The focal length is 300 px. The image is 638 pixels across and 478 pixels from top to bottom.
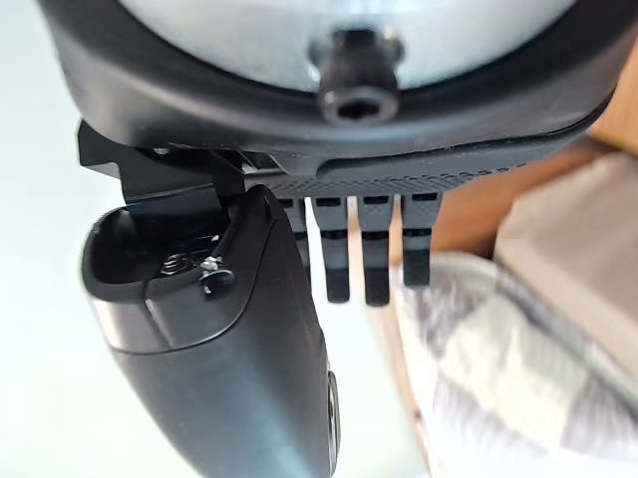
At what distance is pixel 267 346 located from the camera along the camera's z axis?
6.3 centimetres

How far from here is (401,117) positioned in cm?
5.0

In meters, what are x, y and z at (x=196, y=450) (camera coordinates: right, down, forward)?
(-0.027, 0.044, 0.064)

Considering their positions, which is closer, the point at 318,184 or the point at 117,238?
the point at 117,238

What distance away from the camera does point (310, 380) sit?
0.078 meters

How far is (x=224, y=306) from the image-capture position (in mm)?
54

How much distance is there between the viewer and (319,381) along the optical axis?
8.3cm

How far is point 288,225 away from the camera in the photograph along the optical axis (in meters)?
0.075

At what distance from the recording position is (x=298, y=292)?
7.3 cm

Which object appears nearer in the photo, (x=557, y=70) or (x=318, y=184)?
(x=557, y=70)

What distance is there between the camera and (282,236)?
0.232 feet

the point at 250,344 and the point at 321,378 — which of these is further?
the point at 321,378

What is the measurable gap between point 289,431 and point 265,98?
74 mm

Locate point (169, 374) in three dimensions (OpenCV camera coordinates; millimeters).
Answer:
(-29, 25, 56)

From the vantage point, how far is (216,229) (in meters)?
0.066

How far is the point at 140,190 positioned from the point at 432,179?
69 mm

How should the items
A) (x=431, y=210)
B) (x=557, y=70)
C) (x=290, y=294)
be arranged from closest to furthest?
(x=557, y=70) → (x=290, y=294) → (x=431, y=210)

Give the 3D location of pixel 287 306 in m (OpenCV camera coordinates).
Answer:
(-0.008, 0.014, 0.068)

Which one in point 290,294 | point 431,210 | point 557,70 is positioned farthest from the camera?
point 431,210

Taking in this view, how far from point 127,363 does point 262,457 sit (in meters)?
0.037

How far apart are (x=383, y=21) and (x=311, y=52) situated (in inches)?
0.43
